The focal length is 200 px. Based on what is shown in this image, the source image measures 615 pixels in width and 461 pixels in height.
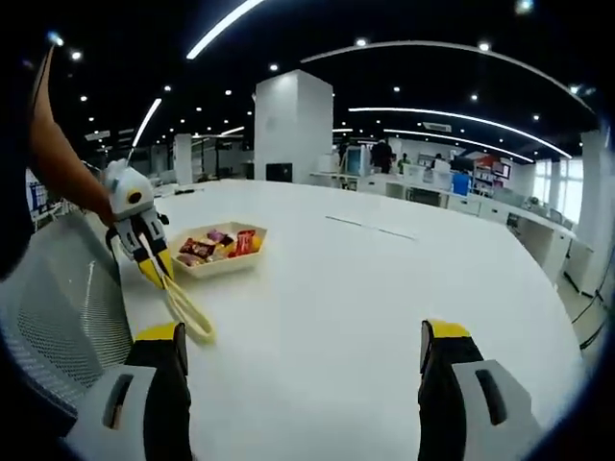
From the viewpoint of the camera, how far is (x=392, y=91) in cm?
328.7

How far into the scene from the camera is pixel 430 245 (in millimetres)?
435

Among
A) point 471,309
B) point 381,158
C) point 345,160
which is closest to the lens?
point 471,309

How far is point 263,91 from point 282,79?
1.494 ft

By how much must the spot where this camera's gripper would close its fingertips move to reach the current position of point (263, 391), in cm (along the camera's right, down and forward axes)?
(-4.6, 7.9, 0.7)

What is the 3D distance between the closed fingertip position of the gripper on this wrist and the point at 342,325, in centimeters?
10.7

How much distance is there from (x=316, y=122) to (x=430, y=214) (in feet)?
9.660

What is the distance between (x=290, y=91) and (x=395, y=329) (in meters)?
3.365

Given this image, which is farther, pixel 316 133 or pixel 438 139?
pixel 438 139

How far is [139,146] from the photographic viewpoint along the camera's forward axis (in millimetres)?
4197

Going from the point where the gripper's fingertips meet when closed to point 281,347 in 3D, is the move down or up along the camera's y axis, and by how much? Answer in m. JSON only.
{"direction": "down", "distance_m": 0.059}

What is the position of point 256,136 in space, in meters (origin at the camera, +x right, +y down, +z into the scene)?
(-0.853, -1.763, 3.255)

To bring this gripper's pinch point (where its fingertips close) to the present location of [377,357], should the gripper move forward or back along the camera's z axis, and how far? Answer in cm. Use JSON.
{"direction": "forward", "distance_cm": 4.0}

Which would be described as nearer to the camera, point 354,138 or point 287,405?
point 287,405

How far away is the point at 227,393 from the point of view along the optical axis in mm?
127

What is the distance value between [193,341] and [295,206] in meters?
0.659

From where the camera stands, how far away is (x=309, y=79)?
2.582m

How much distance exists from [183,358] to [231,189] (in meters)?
1.260

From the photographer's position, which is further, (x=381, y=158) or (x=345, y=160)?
(x=381, y=158)

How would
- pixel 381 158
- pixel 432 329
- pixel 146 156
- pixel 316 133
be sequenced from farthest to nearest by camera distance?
pixel 146 156 > pixel 381 158 > pixel 316 133 > pixel 432 329

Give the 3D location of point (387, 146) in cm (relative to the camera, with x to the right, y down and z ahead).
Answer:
(191.0, -203.4, 403.8)

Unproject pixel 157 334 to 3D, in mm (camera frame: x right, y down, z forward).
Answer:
(-71, 48, 70)

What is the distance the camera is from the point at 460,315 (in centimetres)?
20.3

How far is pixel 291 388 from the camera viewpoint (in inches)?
5.48

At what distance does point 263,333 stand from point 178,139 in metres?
6.693

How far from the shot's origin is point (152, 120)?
3.734 meters

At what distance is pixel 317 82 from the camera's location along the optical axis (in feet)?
8.935
